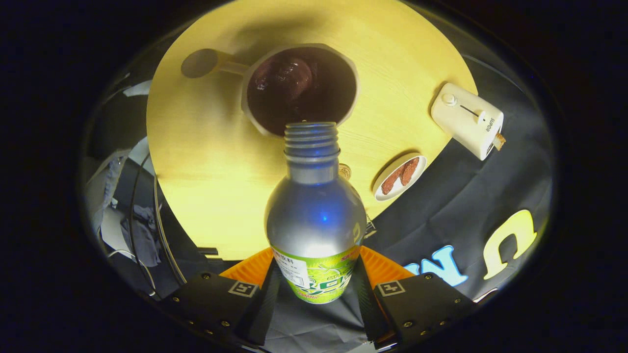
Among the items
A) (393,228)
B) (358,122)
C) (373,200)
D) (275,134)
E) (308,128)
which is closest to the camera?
(308,128)

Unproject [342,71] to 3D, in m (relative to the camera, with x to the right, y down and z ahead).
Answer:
(0.021, -0.110, 0.104)

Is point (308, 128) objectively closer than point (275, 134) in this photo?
Yes

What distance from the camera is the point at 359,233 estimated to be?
0.087 m

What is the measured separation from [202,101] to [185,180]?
0.552ft

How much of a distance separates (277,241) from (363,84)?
10.30 inches

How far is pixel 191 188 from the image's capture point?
0.784ft

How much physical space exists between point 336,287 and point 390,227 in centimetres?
69.3

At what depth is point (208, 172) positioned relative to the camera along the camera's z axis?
0.231m

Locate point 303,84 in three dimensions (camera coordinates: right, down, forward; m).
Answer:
(-0.019, -0.139, 0.163)

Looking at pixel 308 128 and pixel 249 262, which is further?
pixel 249 262

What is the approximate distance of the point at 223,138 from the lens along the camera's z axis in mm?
199

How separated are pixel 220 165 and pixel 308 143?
0.222m

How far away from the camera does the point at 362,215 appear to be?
9.0cm

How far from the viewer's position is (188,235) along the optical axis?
0.334 meters

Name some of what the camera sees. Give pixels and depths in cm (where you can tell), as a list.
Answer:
- cream toaster (468, 120)
- round yellow wooden table (206, 162): 21.5 cm
- small white dish (400, 176): 44.2 cm
- silver metal bottle (315, 215): 7.6 cm
- white cup (300, 88): 16.6 cm

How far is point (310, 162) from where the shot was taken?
76 millimetres

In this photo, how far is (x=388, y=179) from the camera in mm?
412
